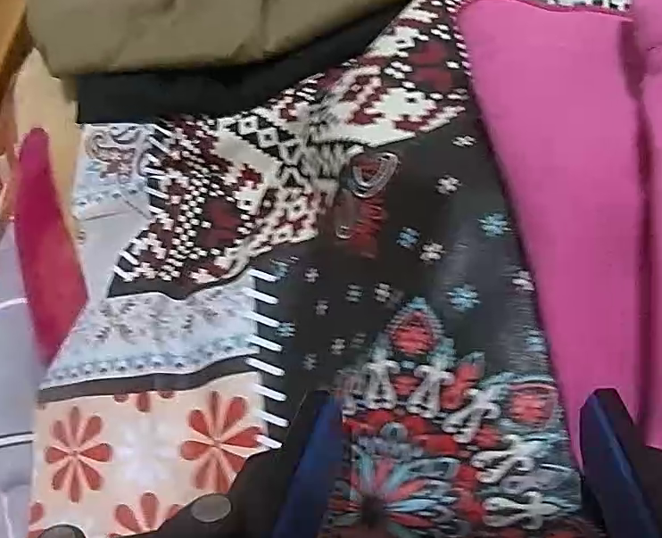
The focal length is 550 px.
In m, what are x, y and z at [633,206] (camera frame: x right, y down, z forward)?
(0.068, -0.015, 0.111)

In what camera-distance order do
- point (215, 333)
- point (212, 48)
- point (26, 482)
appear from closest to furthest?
point (215, 333) → point (26, 482) → point (212, 48)

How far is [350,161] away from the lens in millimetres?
197

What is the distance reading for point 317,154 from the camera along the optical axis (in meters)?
0.23

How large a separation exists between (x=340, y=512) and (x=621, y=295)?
3.53 inches

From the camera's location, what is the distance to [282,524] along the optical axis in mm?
82

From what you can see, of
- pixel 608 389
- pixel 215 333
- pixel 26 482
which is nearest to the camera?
pixel 608 389

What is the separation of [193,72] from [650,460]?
307 millimetres

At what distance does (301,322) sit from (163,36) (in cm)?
20.8

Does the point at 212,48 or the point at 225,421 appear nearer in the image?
the point at 225,421

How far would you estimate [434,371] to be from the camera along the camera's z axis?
0.444 feet

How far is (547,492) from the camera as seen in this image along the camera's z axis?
10.7cm

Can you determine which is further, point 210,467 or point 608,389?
point 210,467

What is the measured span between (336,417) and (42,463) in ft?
0.59

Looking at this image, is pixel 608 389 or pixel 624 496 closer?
pixel 624 496

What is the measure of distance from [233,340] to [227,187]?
4.34 inches

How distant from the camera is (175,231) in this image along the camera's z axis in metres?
0.27

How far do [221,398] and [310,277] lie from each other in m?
0.06

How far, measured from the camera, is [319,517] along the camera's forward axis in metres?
0.10

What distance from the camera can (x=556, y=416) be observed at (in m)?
0.11

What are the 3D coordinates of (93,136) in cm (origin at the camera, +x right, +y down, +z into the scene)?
(-14.3, -7.5, 29.5)

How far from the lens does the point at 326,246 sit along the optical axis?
21.7 cm

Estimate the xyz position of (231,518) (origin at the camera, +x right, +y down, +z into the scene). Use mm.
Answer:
(-17, 39, 80)
